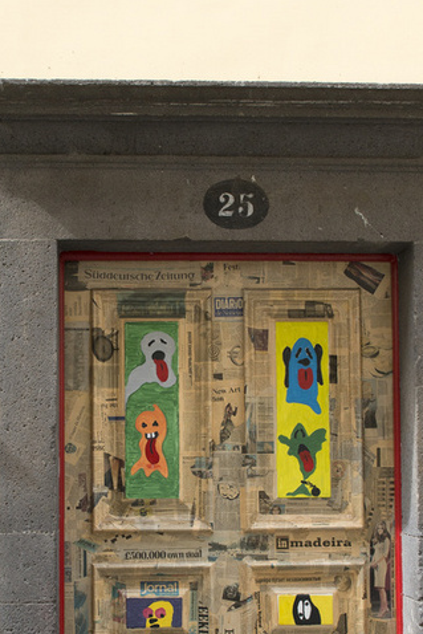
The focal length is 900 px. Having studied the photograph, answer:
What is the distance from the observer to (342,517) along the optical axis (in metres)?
3.65

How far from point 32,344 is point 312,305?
116cm

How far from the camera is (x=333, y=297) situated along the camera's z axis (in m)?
3.77

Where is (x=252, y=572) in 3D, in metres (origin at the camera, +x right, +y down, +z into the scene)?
(0.17, 1.03, 3.59)

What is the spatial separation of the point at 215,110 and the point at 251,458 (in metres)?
1.35

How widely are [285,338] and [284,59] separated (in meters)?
1.09

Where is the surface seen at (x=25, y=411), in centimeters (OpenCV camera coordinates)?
(-70, 36, 333)

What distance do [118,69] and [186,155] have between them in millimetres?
426

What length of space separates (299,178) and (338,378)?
0.82 metres

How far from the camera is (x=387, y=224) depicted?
11.8ft

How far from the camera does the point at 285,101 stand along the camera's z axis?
3416mm

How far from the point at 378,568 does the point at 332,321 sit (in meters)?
1.02

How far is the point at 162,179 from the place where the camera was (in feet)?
11.6

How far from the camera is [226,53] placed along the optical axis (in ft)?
11.9

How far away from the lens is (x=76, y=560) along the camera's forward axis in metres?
3.51

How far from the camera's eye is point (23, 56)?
11.6 feet

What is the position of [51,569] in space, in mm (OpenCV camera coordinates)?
(-597, 942, 3264)

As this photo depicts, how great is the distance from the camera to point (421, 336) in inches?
141
